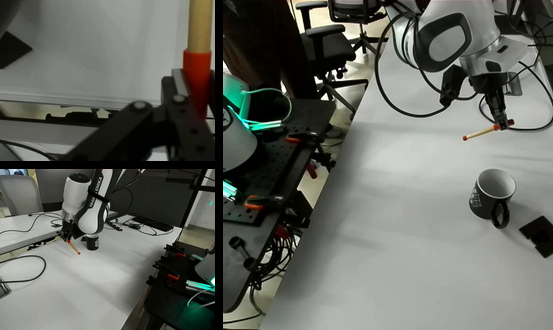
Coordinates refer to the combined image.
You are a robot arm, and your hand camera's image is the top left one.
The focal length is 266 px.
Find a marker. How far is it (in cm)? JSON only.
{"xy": [200, 22], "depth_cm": 15.7}
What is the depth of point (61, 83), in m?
0.395
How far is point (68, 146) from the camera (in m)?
0.543
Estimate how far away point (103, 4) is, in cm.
28.6
